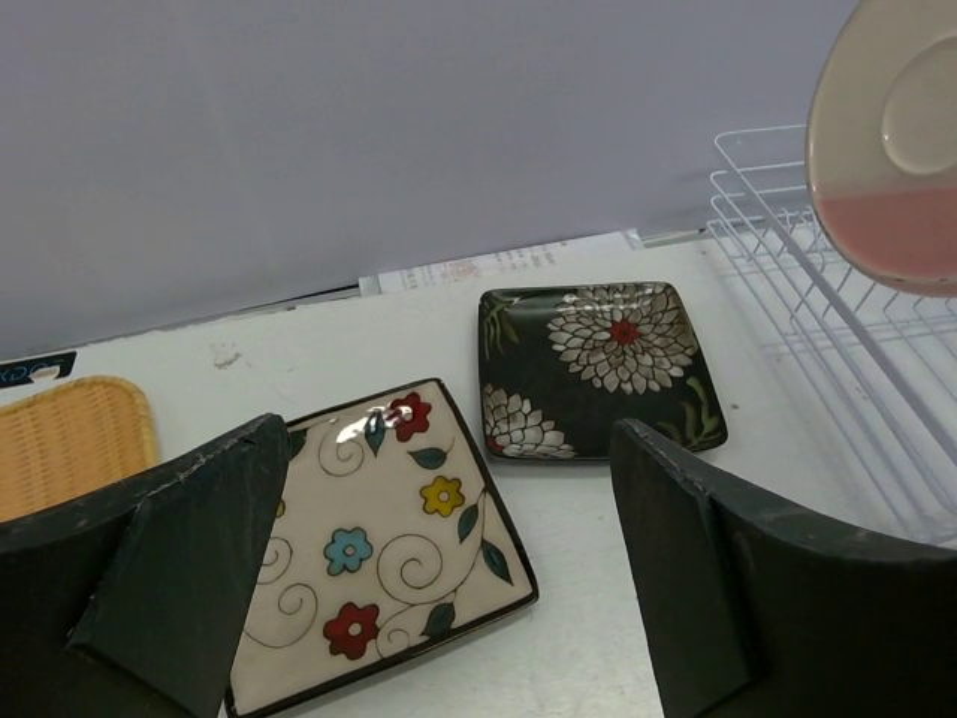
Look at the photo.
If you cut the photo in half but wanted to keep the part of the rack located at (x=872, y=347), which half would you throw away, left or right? left
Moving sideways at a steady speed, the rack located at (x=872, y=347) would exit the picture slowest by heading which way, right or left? left
